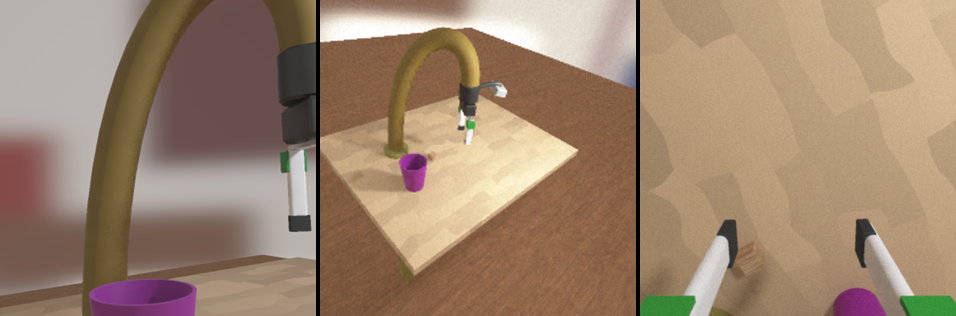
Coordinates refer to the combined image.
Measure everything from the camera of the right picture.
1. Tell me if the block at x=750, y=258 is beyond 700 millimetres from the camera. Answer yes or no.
No
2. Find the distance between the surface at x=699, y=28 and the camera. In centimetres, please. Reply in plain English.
From where the picture was taken, the surface at x=699, y=28 is about 25.7 centimetres away.
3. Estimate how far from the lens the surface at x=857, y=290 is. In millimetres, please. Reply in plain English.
The distance from the camera to the surface at x=857, y=290 is 326 millimetres.
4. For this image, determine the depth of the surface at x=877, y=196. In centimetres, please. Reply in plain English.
The surface at x=877, y=196 lies at roughly 30.2 centimetres from the camera.
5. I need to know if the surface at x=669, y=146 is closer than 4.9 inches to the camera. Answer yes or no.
No
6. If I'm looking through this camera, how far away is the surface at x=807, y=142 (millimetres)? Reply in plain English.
The estimated depth of the surface at x=807, y=142 from the camera is 286 millimetres.
